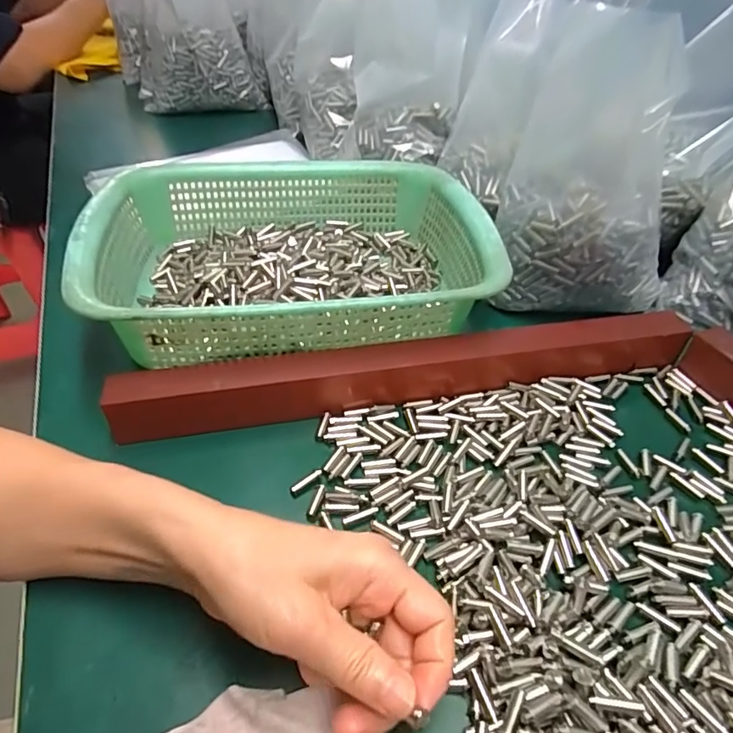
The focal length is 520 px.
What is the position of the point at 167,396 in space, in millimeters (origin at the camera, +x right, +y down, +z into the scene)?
(-119, 18, 311)

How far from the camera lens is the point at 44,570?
0.813ft

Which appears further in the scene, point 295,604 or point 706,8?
point 706,8

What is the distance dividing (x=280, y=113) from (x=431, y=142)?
0.967 ft

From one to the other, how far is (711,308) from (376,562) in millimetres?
358

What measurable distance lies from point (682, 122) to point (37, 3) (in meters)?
1.248

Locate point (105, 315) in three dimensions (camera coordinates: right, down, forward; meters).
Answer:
(-0.151, -0.030, 0.300)

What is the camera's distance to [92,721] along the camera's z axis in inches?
8.59

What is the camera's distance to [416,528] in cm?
28.7

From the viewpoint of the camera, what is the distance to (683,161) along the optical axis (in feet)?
1.403

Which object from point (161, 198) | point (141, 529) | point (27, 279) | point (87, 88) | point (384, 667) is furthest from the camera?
point (27, 279)

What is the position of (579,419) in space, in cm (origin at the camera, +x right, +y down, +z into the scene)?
(14.3, 3.6, 35.0)

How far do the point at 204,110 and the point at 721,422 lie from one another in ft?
2.512

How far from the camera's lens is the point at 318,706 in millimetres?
226

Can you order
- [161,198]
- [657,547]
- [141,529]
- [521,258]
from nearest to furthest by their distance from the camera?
1. [141,529]
2. [657,547]
3. [521,258]
4. [161,198]

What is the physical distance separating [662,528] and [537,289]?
20.1 cm

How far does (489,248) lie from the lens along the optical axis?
0.380 metres

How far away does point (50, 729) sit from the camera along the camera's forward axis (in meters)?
0.216

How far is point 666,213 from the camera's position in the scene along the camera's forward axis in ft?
1.446

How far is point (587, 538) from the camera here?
0.934 ft

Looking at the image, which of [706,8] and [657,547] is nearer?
[657,547]

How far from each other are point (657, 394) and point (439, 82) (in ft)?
1.144

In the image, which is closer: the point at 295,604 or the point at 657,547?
the point at 295,604
